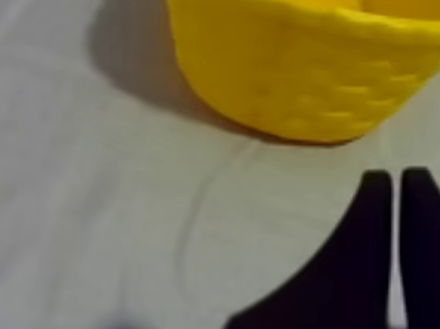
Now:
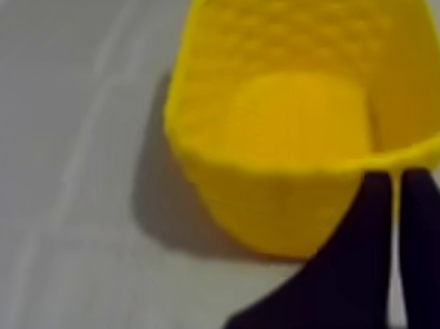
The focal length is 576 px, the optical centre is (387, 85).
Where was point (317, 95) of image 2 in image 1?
out of view
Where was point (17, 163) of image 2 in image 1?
out of view
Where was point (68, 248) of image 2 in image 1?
[3, 66]
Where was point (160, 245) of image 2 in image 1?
[107, 85]
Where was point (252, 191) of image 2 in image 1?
[243, 25]
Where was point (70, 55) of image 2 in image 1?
out of view
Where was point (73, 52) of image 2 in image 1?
out of view
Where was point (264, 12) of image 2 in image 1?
out of view
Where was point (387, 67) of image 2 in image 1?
out of view
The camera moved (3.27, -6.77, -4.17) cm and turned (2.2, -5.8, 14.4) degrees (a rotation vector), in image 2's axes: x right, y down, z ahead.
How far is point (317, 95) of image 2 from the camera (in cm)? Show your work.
Match in image 1: out of view, so can't triangulate
Depth ≈ 53.1 cm
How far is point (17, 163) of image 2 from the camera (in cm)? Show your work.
Match in image 1: out of view, so can't triangulate
Depth ≈ 44.1 cm
